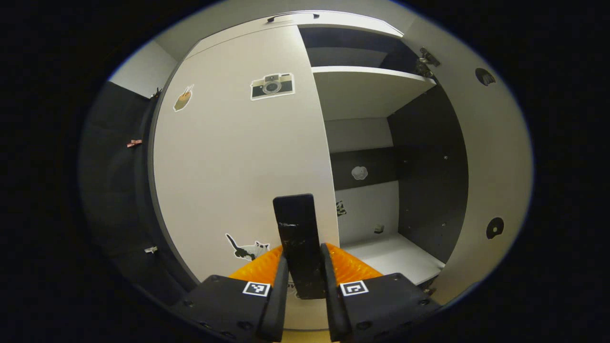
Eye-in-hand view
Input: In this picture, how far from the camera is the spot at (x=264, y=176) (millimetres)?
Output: Approx. 145 mm.
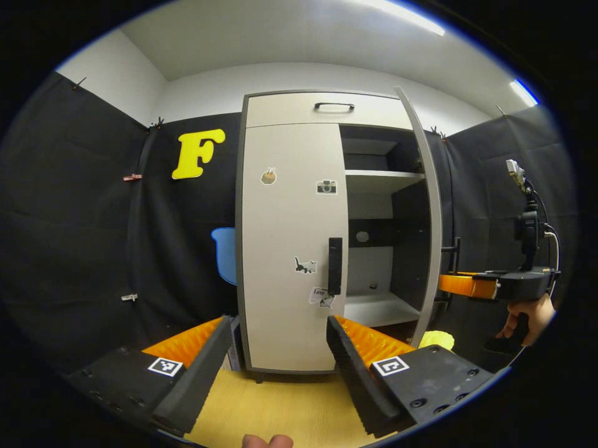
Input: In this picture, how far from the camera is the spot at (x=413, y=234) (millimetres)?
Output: Approx. 563 mm.
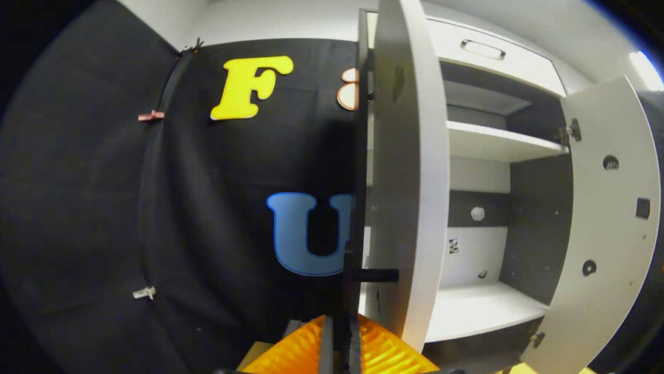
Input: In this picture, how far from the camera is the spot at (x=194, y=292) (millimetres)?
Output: Approx. 493 mm.
